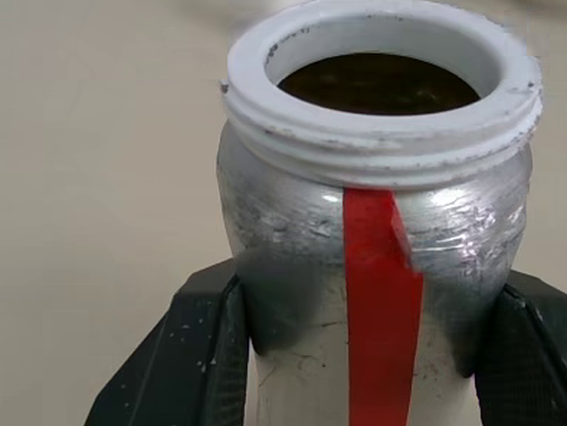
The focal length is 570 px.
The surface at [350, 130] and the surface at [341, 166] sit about 0.4 centimetres from each other.
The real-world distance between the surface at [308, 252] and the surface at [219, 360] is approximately 1.7 centimetres.
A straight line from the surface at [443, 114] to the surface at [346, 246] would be 1.9 centimetres long.
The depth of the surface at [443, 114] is 6.3 centimetres.
